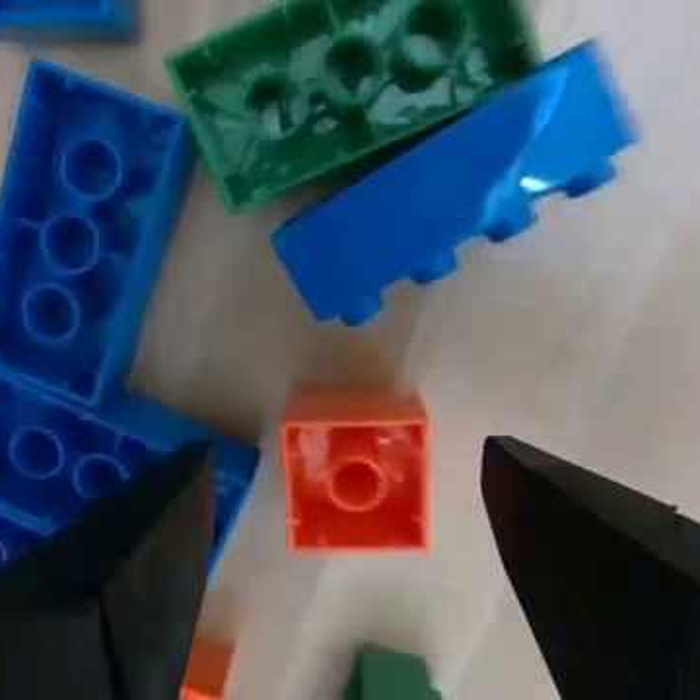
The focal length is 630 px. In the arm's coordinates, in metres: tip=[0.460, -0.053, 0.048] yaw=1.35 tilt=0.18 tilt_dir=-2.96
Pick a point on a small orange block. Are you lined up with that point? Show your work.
Small orange block: at (356, 473)
Spot straight below the gripper: (349, 412)
Error right in the image: about 0.001 m
Error up in the image: about -0.014 m
Image right, in the arm's axes = (cos(yaw), sin(yaw)) = (cos(1.35), sin(1.35)) = (0.219, 0.976)
Image up, in the arm's axes = (-sin(yaw), cos(yaw)) = (-0.976, 0.219)
Move = error right * image right + error up * image up = 0.001 * (0.219, 0.976) + (-0.014) * (-0.976, 0.219) = (0.014, -0.002) m
Goal = tip + move = (0.460, -0.053) + (0.014, -0.002) = (0.474, -0.055) m
Distance to move = sqrt(0.014^2 + (-0.002)^2) = 0.014 m
Lined up (within 0.02 m)? 0.014 < 0.02, so yes
